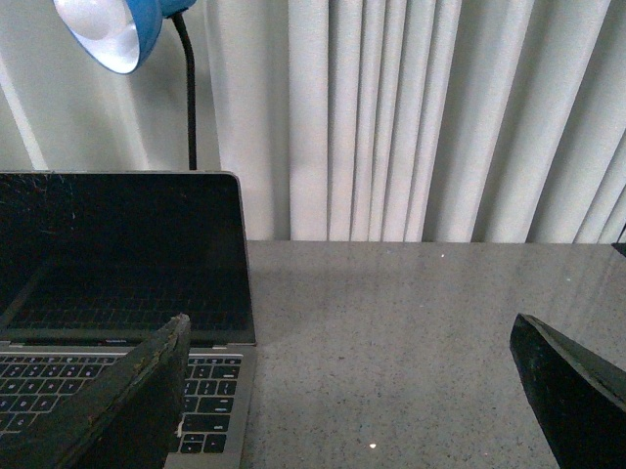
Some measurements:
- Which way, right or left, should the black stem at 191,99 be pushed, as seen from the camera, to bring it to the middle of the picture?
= right
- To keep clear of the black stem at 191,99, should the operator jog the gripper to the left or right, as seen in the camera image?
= right
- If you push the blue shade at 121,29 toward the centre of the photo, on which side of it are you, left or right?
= left
